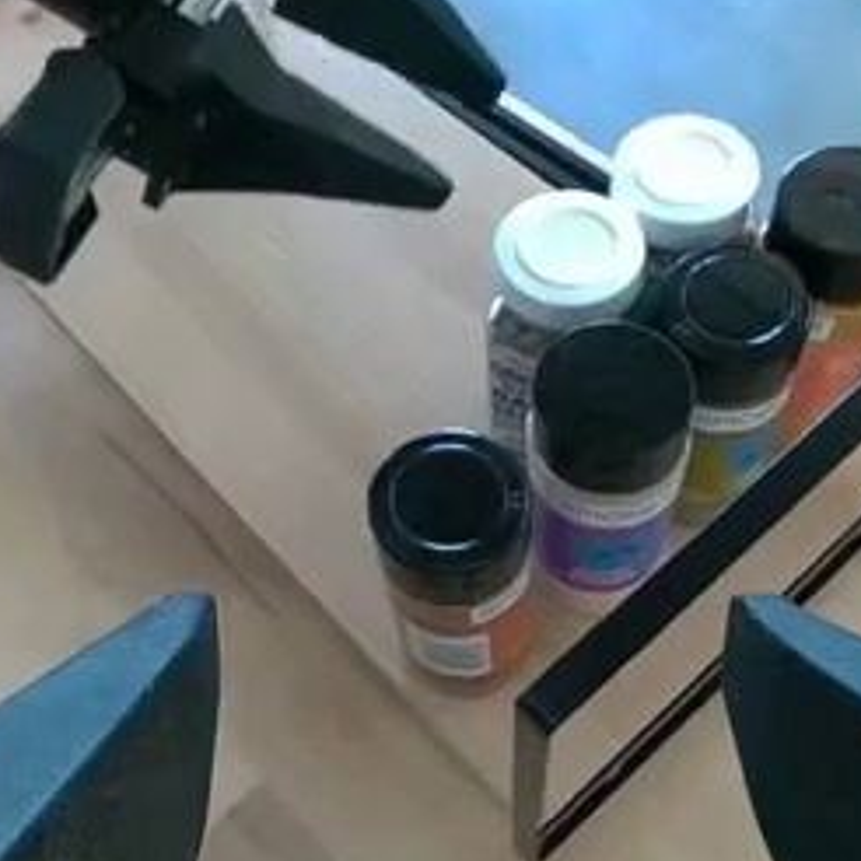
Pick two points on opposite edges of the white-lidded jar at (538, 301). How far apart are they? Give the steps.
Real span: about 6.5 cm
Edges: (487, 369), (612, 205)
Apparent span = sqrt((612 - 487)^2 + (369 - 205)^2) = 206 px
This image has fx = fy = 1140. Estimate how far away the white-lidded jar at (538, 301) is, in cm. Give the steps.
Depth = focal length * real span / apparent span = 1140 * 6.5 / 206 = 36.0 cm
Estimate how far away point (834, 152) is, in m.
0.338
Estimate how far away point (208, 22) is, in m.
0.264
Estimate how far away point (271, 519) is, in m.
0.431
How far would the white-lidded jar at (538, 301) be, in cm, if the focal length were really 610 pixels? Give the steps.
Depth = focal length * real span / apparent span = 610 * 6.5 / 206 = 19.2 cm
